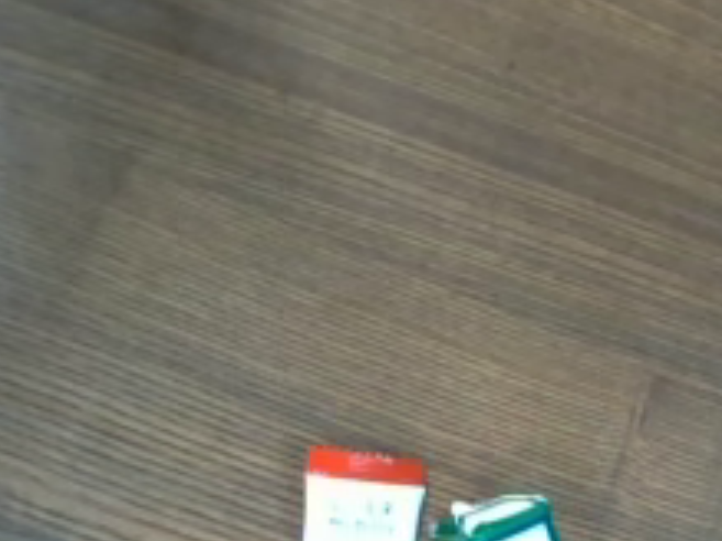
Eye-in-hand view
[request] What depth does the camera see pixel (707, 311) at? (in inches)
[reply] about 12.9 inches
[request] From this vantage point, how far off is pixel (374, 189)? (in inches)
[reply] about 12.5 inches
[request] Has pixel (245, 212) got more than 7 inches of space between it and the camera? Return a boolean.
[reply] true
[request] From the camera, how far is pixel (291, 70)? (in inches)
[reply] about 12.7 inches
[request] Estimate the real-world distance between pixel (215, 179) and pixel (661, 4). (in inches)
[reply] about 6.2 inches
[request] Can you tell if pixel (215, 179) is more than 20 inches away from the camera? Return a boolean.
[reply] false
